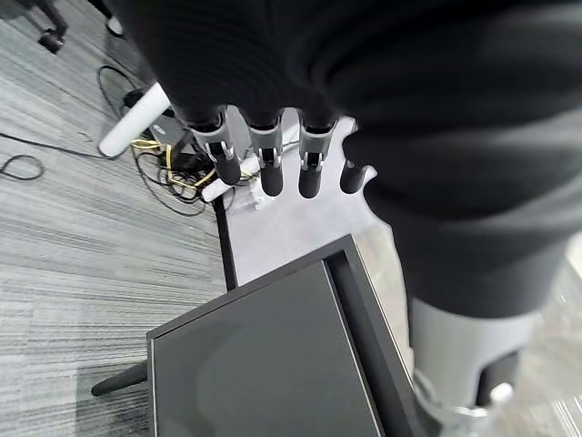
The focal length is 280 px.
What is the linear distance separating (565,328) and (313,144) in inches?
28.77

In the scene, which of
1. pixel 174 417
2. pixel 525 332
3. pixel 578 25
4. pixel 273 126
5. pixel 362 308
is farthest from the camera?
pixel 174 417

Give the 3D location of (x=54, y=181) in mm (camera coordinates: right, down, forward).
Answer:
(-569, -131, 670)

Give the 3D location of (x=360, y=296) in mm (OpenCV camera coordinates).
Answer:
(76, 70, 331)

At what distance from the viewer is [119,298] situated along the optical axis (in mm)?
686

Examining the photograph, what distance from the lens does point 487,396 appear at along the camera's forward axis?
79 millimetres

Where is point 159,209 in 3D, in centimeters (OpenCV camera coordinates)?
(-43.7, -8.7, 91.3)

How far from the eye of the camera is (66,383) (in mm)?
529

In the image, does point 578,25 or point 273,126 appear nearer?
point 578,25

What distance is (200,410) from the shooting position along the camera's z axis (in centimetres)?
39.5

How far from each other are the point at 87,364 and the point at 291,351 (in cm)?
47.9

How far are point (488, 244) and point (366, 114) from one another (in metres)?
0.03

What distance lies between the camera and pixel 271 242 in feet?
3.16

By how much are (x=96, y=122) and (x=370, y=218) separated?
33.84 inches

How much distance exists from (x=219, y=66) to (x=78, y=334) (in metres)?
0.71

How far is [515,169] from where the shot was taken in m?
0.04

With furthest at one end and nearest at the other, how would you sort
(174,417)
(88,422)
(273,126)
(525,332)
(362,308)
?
1. (88,422)
2. (174,417)
3. (362,308)
4. (273,126)
5. (525,332)

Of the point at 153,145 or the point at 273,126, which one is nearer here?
the point at 273,126

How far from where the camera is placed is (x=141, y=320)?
27.97 inches

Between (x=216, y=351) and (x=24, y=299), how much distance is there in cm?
41.0

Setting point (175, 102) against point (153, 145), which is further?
point (153, 145)

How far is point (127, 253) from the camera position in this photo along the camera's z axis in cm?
75.3

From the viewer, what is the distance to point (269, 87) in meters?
0.07
